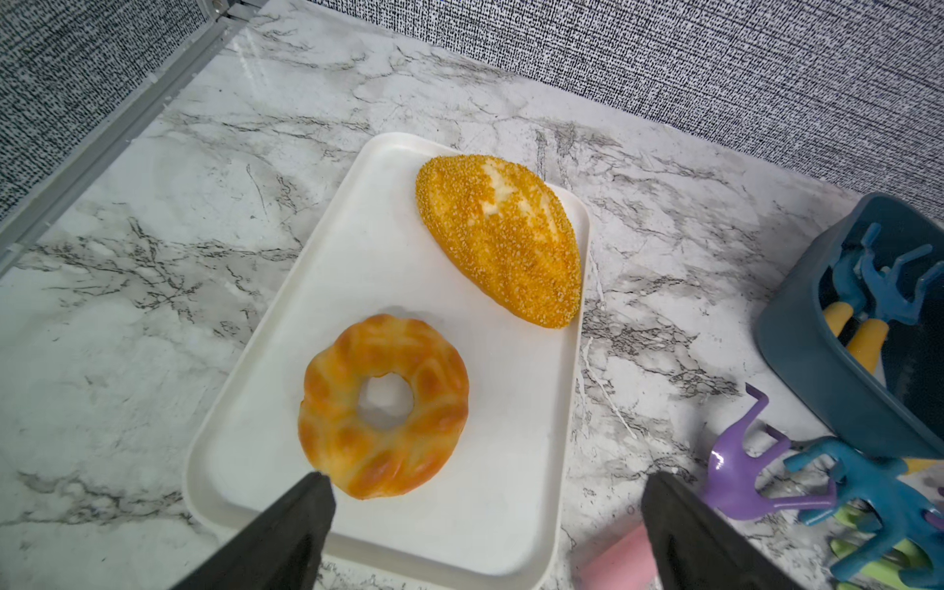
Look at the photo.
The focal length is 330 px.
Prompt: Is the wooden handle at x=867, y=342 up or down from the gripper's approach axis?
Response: down

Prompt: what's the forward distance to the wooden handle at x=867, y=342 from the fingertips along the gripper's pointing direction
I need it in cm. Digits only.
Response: 17

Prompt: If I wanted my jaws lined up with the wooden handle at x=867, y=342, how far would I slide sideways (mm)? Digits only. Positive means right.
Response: 325

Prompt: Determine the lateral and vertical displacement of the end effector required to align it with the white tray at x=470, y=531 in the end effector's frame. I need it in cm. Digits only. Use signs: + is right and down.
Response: [-1, 12]

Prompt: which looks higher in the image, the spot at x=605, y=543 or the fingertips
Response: the fingertips

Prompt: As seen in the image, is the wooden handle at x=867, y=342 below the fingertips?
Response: no

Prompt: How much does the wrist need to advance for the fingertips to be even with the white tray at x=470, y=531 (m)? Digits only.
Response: 0.06

